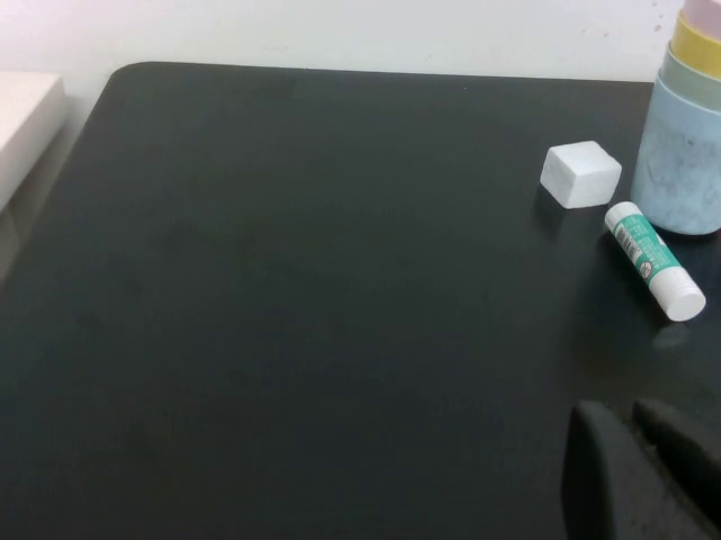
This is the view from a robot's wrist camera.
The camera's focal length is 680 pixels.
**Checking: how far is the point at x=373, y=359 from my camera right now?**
Approx. 13.0 inches.

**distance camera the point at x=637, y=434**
Approx. 3.9 inches.

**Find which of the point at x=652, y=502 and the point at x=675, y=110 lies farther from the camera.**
The point at x=675, y=110.

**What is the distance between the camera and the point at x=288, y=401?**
Approx. 12.1 inches.

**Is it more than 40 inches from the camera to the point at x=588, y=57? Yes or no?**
No.

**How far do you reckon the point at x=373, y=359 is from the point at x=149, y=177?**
Approx. 8.2 inches.

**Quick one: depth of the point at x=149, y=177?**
Approx. 17.4 inches.

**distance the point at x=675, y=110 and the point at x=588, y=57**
Approx. 9.5 inches.

